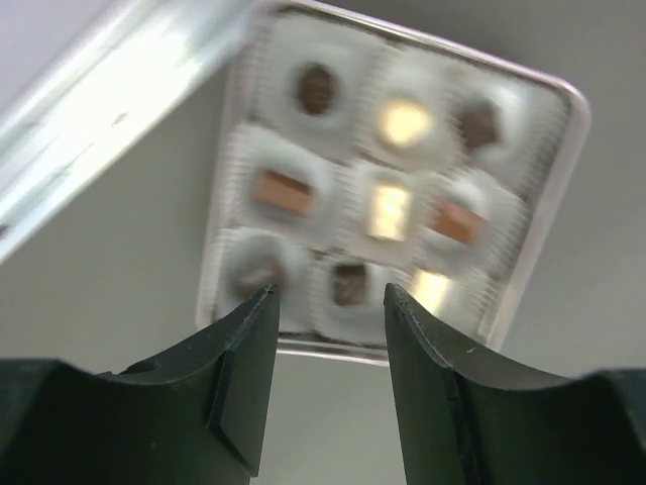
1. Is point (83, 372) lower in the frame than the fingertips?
Yes.
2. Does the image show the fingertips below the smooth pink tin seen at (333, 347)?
No.
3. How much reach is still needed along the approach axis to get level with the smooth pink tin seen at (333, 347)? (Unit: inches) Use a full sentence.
In the gripper's forward direction, the gap from the tips to the smooth pink tin seen at (333, 347) measures 1.5 in.
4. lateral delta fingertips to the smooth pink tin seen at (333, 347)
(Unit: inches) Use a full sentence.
Measured left/right from the fingertips, the smooth pink tin seen at (333, 347) sits 0.1 in to the right.
